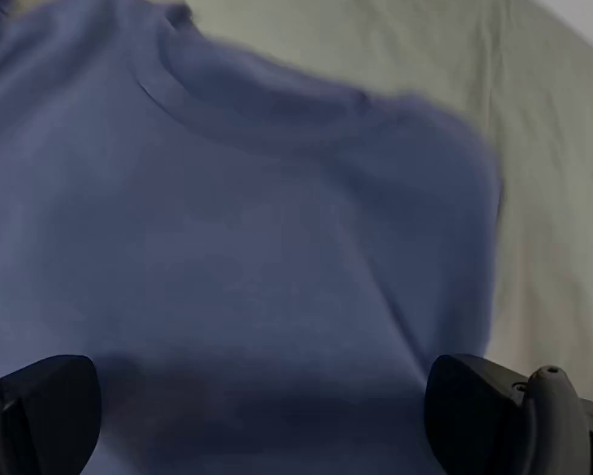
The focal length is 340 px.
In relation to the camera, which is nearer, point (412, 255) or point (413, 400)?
point (413, 400)

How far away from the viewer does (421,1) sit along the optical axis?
11.51 inches

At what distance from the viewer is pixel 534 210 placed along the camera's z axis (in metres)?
0.183

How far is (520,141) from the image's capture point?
0.213 metres

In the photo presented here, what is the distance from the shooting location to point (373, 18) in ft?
0.794

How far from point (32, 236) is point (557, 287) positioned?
0.259 meters

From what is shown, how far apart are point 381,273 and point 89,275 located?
111mm

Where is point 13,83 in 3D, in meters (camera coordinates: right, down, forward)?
(-0.160, -0.085, 0.136)

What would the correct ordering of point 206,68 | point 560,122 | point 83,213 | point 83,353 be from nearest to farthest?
point 83,353 < point 83,213 < point 206,68 < point 560,122

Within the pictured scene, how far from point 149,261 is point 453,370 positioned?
10.7 centimetres

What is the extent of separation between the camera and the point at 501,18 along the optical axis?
35.4 cm

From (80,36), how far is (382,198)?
205 mm

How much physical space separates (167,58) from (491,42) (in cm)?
33.0

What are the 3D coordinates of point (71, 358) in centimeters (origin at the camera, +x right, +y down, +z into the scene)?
(-6.0, 3.5, 7.7)

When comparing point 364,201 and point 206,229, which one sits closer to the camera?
point 206,229

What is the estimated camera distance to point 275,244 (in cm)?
12.9

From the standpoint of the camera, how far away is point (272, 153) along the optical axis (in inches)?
5.97

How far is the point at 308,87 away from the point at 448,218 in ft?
0.323

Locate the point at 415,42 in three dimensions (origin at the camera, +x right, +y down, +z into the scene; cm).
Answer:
(10.0, -15.5, 23.9)

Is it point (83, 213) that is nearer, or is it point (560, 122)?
point (83, 213)

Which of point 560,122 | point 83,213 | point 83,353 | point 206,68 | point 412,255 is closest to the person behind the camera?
point 83,353

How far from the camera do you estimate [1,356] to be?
0.087 m

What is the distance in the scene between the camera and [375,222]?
0.144 meters
